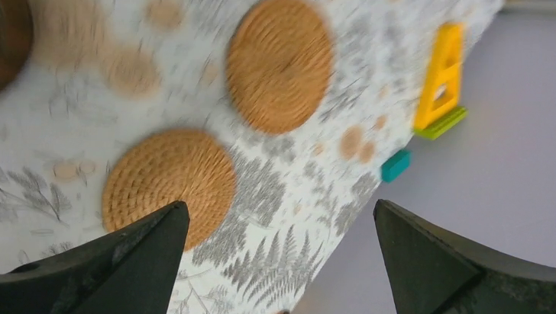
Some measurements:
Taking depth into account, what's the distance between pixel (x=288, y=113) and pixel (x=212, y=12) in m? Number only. 0.099
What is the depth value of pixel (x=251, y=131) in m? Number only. 0.265
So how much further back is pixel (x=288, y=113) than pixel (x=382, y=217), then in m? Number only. 0.139
